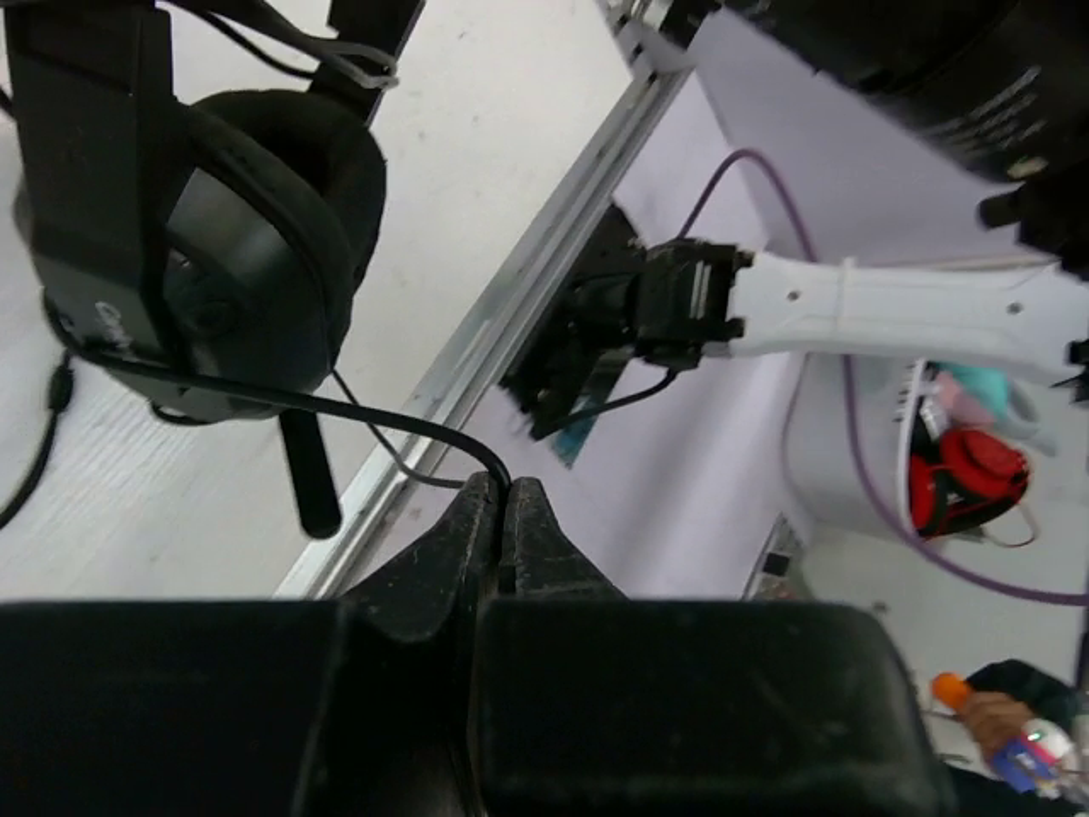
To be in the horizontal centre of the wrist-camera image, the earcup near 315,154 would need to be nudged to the right.
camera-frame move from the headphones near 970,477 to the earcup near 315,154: 554 millimetres to the left, 149 millimetres up and 532 millimetres back
